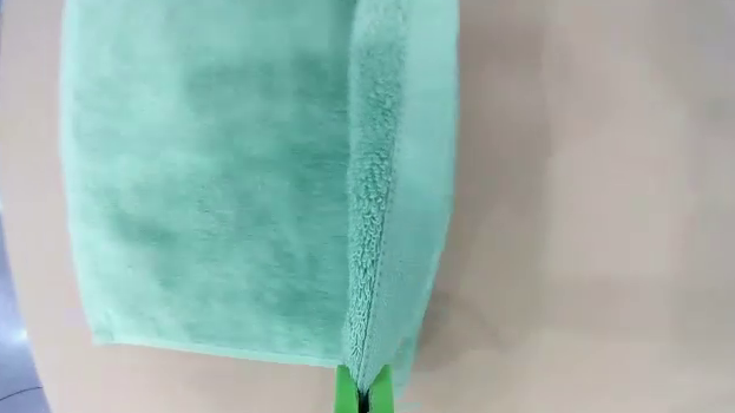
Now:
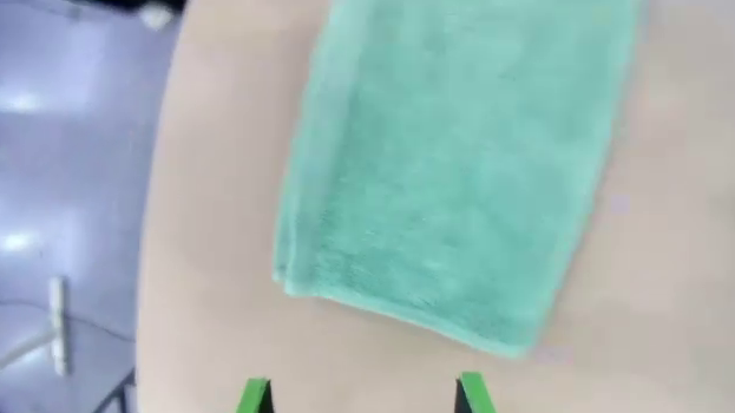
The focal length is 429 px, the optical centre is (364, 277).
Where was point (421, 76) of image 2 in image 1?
[128, 134]
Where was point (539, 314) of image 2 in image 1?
[303, 329]
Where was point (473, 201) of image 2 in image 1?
[198, 234]
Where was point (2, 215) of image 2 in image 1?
[1, 312]
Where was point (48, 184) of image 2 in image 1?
hidden
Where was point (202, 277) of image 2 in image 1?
[62, 350]
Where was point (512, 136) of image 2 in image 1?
[208, 158]
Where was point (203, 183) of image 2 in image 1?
[37, 274]
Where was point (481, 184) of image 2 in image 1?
[199, 215]
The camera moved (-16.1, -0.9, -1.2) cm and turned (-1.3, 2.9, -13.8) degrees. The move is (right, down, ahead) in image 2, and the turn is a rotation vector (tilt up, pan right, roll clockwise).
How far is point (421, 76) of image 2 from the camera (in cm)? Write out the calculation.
In image 1: (128, 134)
Lens distortion: too large to triangulate
Depth ≈ 22.5 cm
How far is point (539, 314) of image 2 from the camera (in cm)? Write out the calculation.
In image 1: (303, 329)
Lens distortion: too large to triangulate
Depth ≈ 25.1 cm
